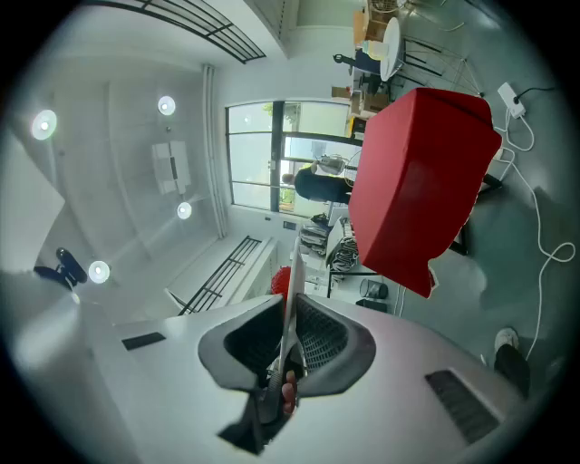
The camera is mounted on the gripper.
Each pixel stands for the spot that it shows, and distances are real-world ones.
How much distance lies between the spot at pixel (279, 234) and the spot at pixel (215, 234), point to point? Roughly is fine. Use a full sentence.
The vector from the spot at pixel (279, 234) to the spot at pixel (215, 234) has a length of 2.7 m.
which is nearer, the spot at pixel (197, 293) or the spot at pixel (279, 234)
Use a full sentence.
The spot at pixel (197, 293) and the spot at pixel (279, 234) differ in depth, and the closer of them is the spot at pixel (197, 293).
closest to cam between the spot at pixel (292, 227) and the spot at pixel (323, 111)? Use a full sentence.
Of the spot at pixel (292, 227) and the spot at pixel (323, 111), the shallower in depth is the spot at pixel (323, 111).
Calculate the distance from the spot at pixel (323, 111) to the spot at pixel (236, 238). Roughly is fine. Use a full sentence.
Going straight from the spot at pixel (323, 111) to the spot at pixel (236, 238) covers 5.1 m.
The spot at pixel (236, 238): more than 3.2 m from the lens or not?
Yes.
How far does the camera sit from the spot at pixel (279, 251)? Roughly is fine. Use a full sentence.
The z-distance from the camera to the spot at pixel (279, 251) is 5.1 m.
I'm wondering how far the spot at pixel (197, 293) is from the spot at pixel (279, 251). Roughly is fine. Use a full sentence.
The spot at pixel (279, 251) and the spot at pixel (197, 293) are 3.1 m apart.
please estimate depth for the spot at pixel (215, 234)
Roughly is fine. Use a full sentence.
Along the camera's viewing axis, the spot at pixel (215, 234) is 5.2 m out.
